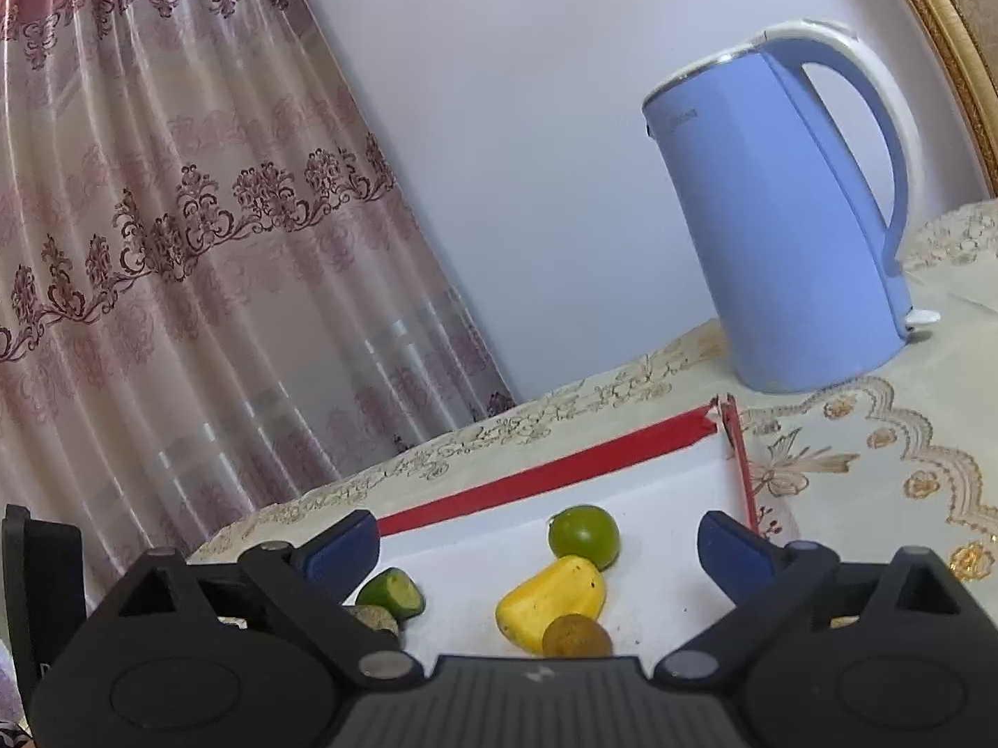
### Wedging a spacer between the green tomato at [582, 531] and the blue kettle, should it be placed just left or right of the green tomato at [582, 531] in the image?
right

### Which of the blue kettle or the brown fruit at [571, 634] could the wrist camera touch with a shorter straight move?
the brown fruit

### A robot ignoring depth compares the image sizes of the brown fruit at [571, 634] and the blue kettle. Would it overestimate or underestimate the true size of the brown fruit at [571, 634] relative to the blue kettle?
overestimate

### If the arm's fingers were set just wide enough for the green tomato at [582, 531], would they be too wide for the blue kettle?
no

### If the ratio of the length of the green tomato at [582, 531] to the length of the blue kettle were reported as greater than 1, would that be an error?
yes

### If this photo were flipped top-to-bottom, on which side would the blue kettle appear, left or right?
right

